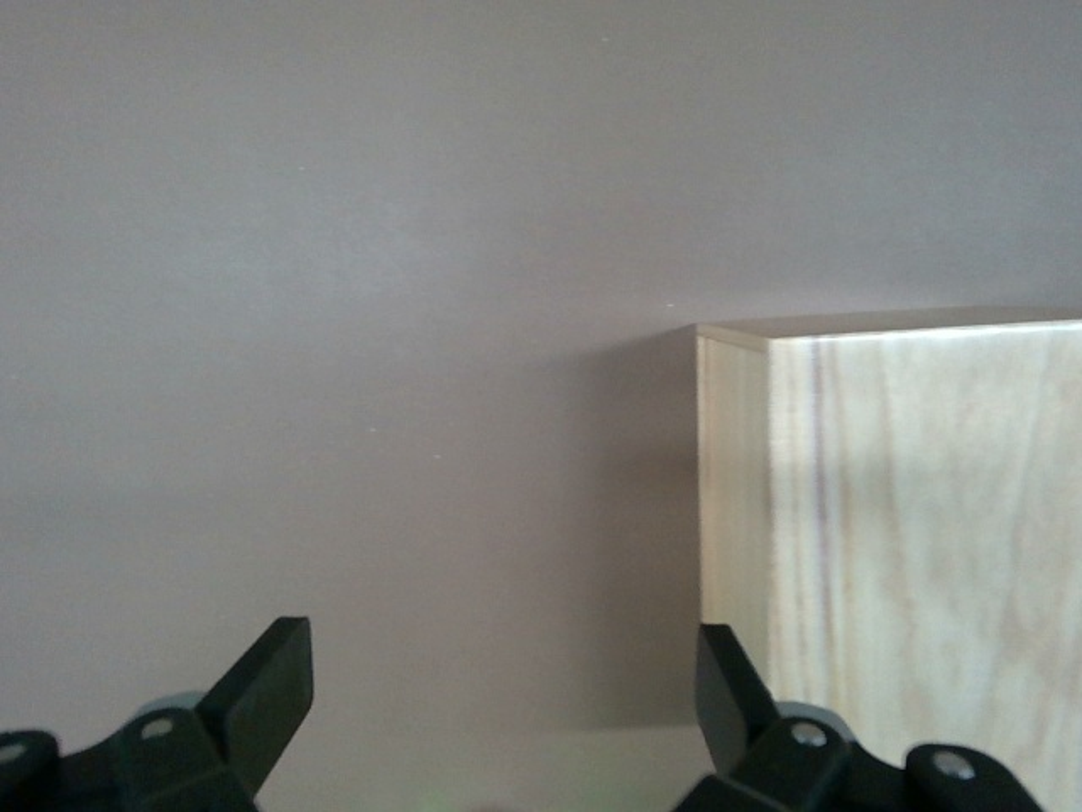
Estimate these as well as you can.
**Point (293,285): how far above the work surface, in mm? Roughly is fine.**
0 millimeters

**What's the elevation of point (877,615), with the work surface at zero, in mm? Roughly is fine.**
213 millimeters

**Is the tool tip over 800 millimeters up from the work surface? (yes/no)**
no

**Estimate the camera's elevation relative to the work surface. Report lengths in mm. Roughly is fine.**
611 millimeters

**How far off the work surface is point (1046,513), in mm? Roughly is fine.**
213 millimeters

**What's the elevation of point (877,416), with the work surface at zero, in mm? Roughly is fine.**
213 millimeters

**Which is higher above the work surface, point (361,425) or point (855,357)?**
point (855,357)

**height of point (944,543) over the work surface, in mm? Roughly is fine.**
213 millimeters

